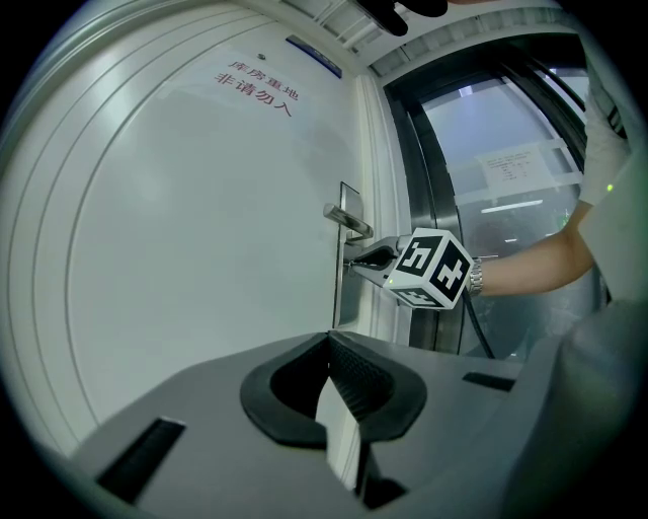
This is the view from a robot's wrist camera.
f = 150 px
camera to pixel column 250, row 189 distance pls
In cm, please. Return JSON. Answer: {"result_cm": 20.7}
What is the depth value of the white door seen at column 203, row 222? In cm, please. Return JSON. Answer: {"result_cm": 16.3}
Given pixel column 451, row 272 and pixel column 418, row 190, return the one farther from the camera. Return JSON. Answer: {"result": "pixel column 418, row 190"}
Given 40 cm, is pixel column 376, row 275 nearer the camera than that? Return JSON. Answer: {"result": true}
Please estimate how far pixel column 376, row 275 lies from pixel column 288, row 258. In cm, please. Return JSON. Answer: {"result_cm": 14.7}
